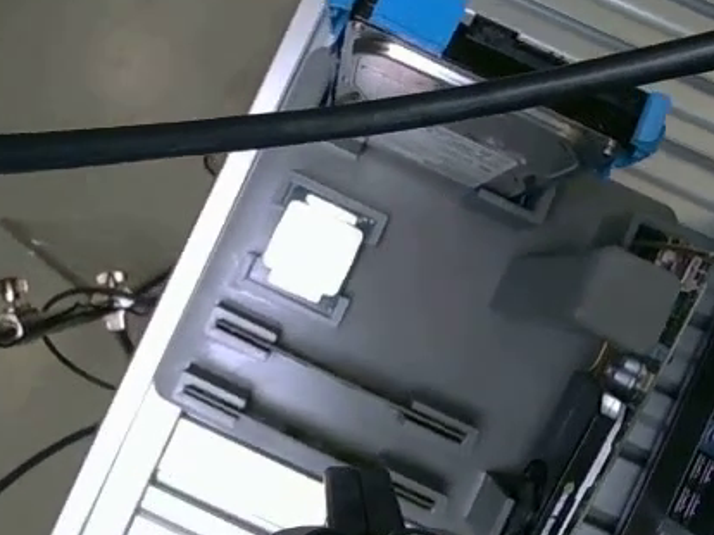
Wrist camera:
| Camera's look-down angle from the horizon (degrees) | 87 deg |
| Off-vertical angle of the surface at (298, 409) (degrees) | 90 deg |
